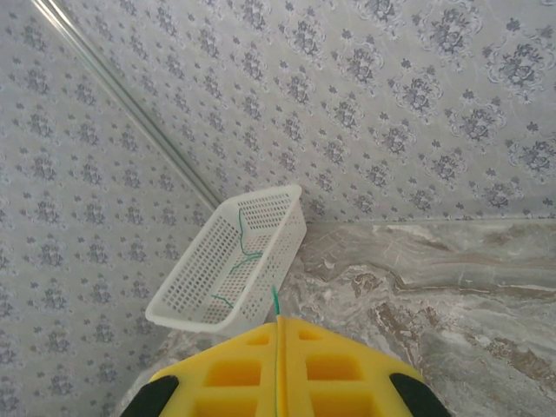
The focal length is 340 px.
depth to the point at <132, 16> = 24.0 inches
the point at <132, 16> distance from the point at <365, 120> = 18.1 inches
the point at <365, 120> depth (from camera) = 20.8 inches
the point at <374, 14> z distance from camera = 16.1 inches
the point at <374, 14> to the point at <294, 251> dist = 17.7 inches
